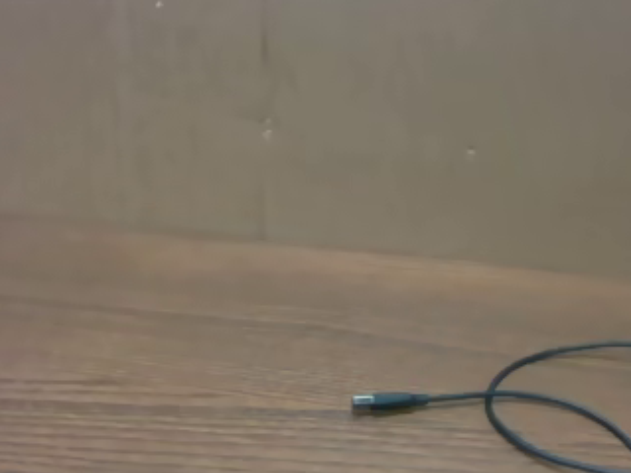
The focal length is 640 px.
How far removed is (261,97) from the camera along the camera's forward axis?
0.608 m

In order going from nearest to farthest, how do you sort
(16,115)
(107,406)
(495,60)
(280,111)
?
(107,406), (495,60), (280,111), (16,115)

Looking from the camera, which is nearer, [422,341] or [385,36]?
[422,341]

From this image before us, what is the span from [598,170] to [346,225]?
0.241 metres

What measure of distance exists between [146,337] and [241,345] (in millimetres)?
72

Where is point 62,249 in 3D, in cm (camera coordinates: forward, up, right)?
(62.3, -1.3, -23.8)

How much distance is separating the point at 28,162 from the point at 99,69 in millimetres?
130

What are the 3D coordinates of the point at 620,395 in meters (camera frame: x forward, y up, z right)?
(0.421, -0.110, 0.211)

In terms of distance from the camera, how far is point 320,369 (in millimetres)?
445

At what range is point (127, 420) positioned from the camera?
391 mm

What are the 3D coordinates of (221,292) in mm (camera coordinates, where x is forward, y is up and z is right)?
(548, -48, -78)

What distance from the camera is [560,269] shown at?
1.984 feet

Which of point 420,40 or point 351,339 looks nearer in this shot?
point 351,339

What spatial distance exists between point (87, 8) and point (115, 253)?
225mm

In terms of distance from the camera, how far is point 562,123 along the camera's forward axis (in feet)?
1.837

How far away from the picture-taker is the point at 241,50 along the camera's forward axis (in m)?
0.597

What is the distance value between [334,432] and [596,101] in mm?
372

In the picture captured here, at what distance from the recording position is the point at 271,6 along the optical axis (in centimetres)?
57.9

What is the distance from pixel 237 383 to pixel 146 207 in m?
0.297

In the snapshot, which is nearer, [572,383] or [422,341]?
[572,383]

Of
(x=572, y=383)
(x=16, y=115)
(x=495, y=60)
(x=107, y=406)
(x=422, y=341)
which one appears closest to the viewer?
(x=107, y=406)

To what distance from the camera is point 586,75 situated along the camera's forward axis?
54.3cm

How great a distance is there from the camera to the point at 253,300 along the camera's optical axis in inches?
21.15
